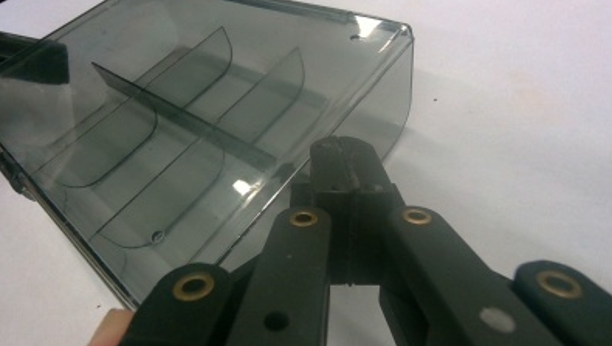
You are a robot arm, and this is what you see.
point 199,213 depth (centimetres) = 14.6
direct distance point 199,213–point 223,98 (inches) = 3.0
